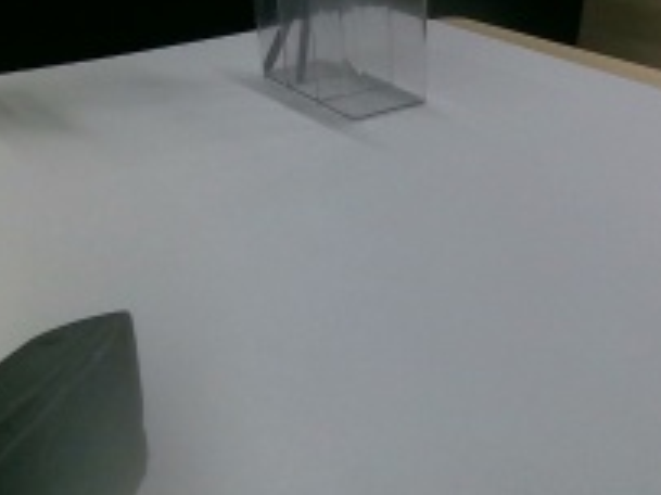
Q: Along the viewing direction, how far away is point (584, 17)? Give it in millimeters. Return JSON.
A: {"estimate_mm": 1680}
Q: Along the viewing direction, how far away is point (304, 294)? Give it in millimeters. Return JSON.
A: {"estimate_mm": 277}
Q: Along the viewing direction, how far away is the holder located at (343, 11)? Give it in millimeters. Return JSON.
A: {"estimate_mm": 414}
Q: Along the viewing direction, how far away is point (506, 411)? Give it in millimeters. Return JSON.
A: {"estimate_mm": 210}
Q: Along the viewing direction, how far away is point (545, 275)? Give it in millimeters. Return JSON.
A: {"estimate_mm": 273}
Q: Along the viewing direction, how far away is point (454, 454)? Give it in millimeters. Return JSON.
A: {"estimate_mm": 197}
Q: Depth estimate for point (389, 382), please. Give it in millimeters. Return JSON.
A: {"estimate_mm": 228}
